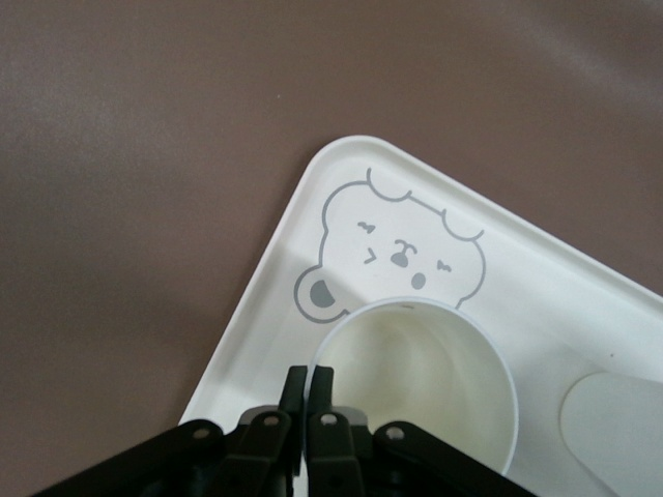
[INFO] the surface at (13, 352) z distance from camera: 20 cm
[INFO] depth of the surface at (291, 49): 22 cm
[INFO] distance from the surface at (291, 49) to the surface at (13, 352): 21 cm
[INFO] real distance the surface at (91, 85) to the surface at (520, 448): 31 cm
